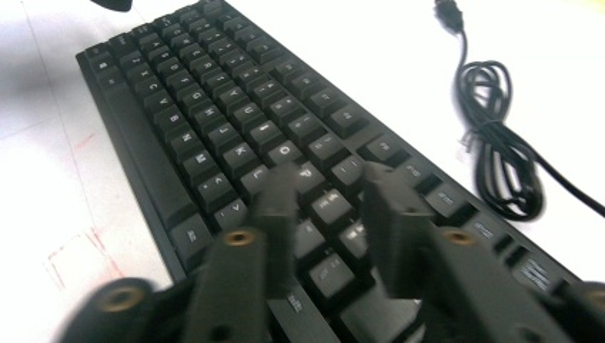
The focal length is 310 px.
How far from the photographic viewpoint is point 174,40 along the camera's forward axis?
0.227 m

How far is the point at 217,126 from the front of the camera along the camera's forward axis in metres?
0.174

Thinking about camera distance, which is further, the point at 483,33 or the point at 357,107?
the point at 483,33

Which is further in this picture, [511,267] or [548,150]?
[548,150]

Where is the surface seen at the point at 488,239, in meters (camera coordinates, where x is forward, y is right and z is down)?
(0.123, 0.074, 0.027)

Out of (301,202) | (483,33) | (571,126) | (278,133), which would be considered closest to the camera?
(301,202)

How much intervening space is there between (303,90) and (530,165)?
120 mm

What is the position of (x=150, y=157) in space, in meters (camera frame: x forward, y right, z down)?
(0.167, -0.082, -0.007)

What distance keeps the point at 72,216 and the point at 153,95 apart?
0.084 m

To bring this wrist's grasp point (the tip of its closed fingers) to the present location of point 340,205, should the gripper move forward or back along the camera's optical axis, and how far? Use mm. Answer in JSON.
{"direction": "forward", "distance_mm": 25}

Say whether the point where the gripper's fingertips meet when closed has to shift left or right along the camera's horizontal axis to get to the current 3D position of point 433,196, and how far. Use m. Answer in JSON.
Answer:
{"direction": "right", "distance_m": 0.049}

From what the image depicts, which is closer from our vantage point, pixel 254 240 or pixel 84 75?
pixel 254 240

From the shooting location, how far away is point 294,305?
0.382ft

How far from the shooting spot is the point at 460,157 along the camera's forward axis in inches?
6.96

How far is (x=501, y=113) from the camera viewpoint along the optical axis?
180 millimetres

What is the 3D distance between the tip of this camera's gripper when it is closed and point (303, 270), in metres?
0.037

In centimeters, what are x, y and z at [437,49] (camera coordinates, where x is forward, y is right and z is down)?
(23.7, 10.4, -9.3)

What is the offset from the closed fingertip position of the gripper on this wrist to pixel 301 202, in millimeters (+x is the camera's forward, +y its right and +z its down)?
(29, -9, 8)

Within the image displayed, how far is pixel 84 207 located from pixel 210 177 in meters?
0.080

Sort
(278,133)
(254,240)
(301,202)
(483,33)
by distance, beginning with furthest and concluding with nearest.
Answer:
1. (483,33)
2. (278,133)
3. (301,202)
4. (254,240)

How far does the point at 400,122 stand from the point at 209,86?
0.122 meters

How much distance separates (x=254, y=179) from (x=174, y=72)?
0.109 m

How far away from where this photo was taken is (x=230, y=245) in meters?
0.066

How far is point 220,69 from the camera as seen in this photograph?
8.03 inches

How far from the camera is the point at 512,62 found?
224mm

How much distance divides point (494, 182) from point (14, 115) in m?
0.316

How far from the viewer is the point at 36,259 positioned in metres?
0.156
